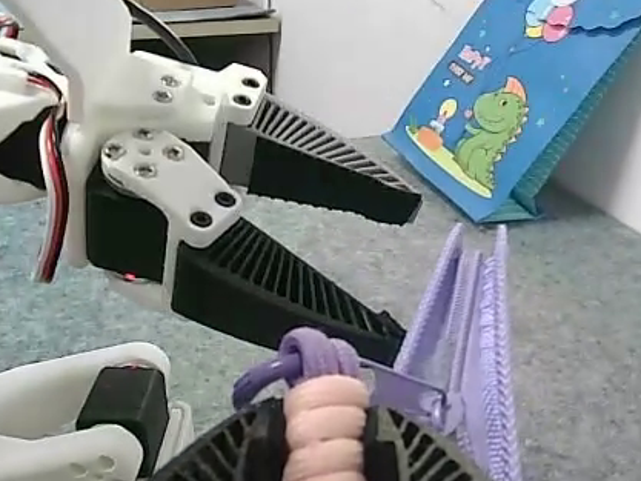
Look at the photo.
<question>Of the two, the spot at pixel x=252, y=128 and the spot at pixel x=523, y=348, which is closest to the camera?</question>
<answer>the spot at pixel x=252, y=128</answer>
<question>So how far away from us is the spot at pixel x=226, y=383 in this picture?</question>
<answer>0.45 m</answer>
<question>From the camera, how far is the spot at pixel x=5, y=309?</question>
<answer>0.51 m</answer>
